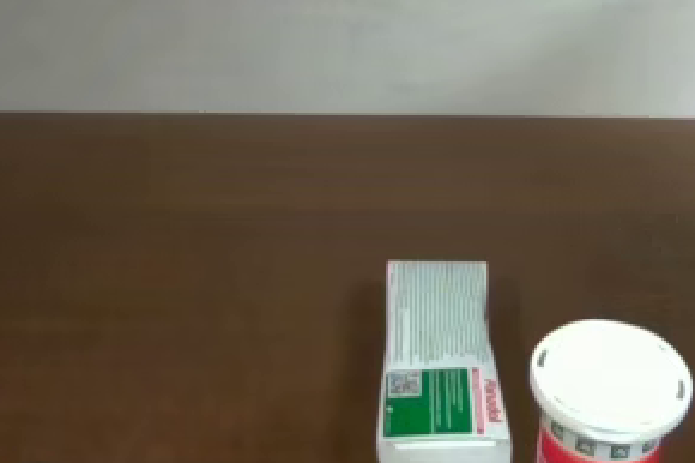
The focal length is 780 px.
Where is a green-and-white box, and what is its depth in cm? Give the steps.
Position in the image: (444, 437)
Edges: (384, 373), (494, 373)
Apparent size = 494 - 384 = 110 px
Real size ≈ 4.5 cm
Distance from the camera = focal length * real size / apparent size = 780 * 4.5 / 110 = 31.9 cm
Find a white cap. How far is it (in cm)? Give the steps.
Position in the image: (609, 377)
Edges: (539, 345), (681, 416)
Apparent size = sqrt((681 - 539)^2 + (416 - 345)^2) = 159 px
Real size ≈ 3.2 cm
Distance from the camera = focal length * real size / apparent size = 780 * 3.2 / 159 = 15.7 cm
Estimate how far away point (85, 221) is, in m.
0.477
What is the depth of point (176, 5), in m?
0.582
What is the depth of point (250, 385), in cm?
35.7
